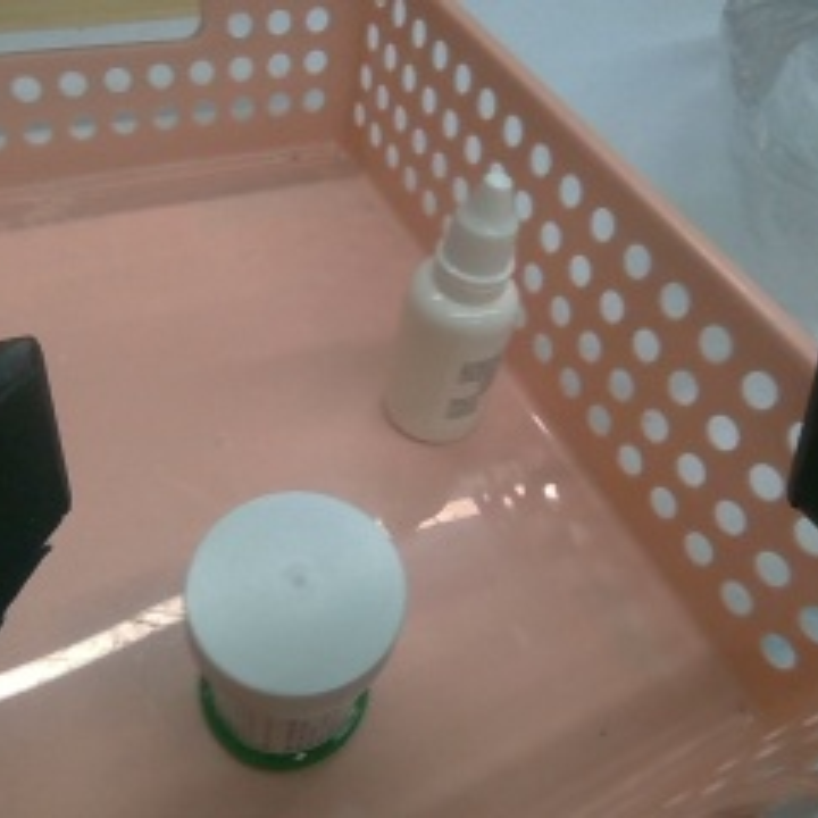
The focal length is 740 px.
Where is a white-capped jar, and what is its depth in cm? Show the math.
Location: (294, 632)
Endpoints: (185, 630), (400, 630)
Span in the image = 400 - 185 = 215 px
Actual span ≈ 3.8 cm
Depth = focal length * actual span / span in the image = 740 * 3.8 / 215 = 13.1 cm
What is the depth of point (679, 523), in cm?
19.8
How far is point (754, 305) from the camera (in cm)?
16.3
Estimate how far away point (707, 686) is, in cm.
19.3
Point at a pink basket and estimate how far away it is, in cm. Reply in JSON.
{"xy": [622, 322], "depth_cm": 19.9}
